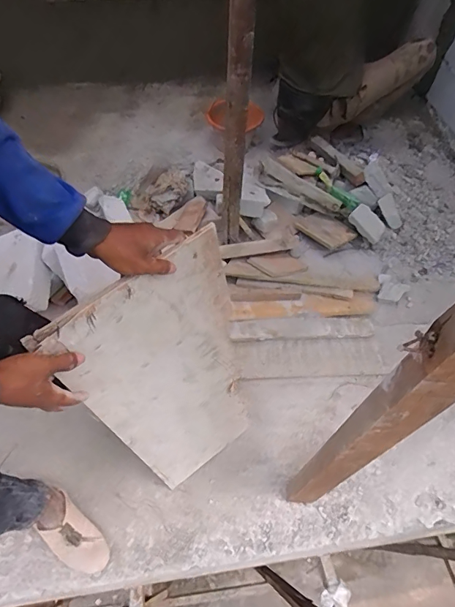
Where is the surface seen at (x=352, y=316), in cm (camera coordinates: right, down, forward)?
(44.9, 4.6, 148.8)

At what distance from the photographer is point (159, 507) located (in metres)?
1.15

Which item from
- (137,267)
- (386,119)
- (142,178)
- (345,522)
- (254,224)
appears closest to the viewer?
(137,267)

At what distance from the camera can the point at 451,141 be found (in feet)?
7.33

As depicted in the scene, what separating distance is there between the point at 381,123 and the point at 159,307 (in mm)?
2299

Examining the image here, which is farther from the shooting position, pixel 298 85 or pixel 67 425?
pixel 298 85

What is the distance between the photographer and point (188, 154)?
2148 millimetres

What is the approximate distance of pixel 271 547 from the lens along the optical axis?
3.617ft

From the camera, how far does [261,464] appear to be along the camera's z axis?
1215mm

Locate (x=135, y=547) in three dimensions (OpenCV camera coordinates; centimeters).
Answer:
(-24.2, 64.2, 109.5)

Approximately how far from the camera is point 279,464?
4.014 feet

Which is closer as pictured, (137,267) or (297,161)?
(137,267)

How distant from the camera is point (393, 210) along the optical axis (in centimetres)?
178.4

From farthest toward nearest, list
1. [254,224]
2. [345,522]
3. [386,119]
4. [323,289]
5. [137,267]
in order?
[386,119], [254,224], [323,289], [345,522], [137,267]

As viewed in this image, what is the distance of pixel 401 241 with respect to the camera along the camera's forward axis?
68.71 inches

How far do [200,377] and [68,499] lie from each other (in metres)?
0.61

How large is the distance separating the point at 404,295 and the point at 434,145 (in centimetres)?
106.7

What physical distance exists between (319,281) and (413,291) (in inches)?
15.15

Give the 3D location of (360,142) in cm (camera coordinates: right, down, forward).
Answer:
(67.3, -81.8, 210.8)

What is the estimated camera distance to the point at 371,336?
4.650 feet

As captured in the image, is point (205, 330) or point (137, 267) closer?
point (137, 267)

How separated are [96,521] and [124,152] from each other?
1.73 meters

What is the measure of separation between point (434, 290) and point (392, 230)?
302mm
